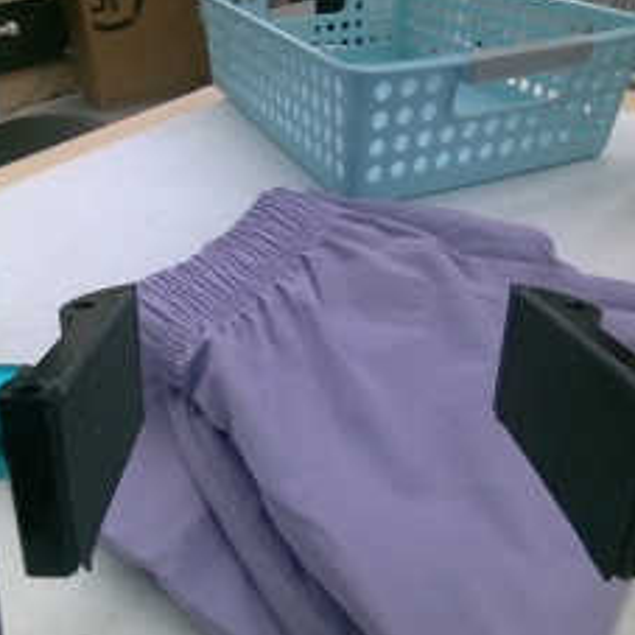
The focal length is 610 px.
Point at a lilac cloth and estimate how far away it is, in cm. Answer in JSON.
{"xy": [398, 476], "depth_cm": 20.7}
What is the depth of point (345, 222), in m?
0.291
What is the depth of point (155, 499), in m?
0.196
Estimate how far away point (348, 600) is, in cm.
15.4
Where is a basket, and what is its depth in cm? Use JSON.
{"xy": [434, 90], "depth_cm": 33.1}
